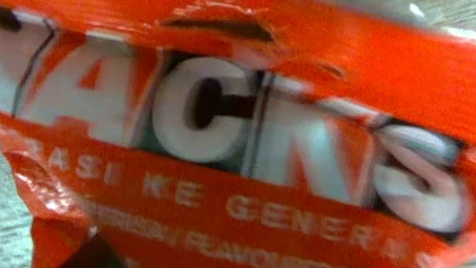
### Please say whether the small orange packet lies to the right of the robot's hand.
yes

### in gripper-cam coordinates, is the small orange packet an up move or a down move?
up

